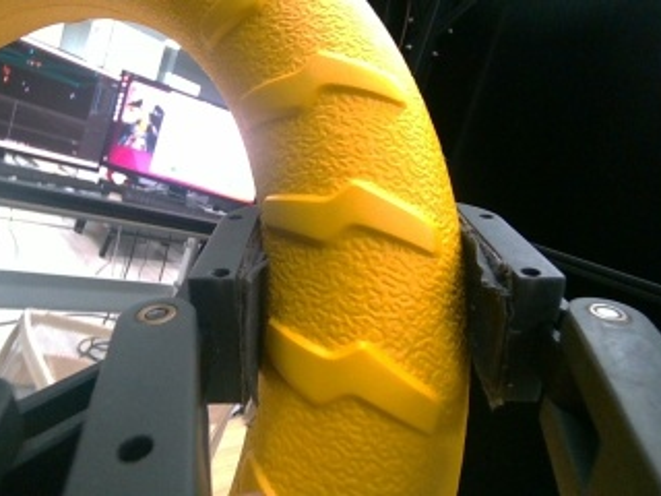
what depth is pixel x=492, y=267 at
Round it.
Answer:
Around 9 cm.
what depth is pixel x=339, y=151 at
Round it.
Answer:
Around 9 cm.
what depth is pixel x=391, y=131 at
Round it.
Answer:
Around 9 cm.
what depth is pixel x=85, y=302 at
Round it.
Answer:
Around 176 cm.
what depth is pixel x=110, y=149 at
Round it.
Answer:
Around 169 cm.
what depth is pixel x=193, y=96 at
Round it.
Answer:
Around 178 cm.
